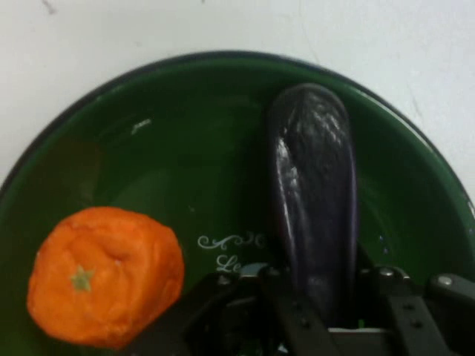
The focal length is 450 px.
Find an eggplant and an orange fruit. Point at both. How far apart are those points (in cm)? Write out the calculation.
Eggplant: pixel (312, 192), depth: about 15.9 cm
Orange fruit: pixel (107, 279), depth: about 17.7 cm
Gap across the image: about 8.5 cm
Depth gap = 17.7 - 15.9 = 1.8 cm
Straight-line distance = sqrt(gap across the image^2 + depth gap^2) = sqrt(8.5^2 + 1.8^2) = 8.7 cm
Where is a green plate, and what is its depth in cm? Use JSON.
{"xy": [185, 133], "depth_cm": 23.1}
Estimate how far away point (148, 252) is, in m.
0.181
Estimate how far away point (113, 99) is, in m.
0.207
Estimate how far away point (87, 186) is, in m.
0.226
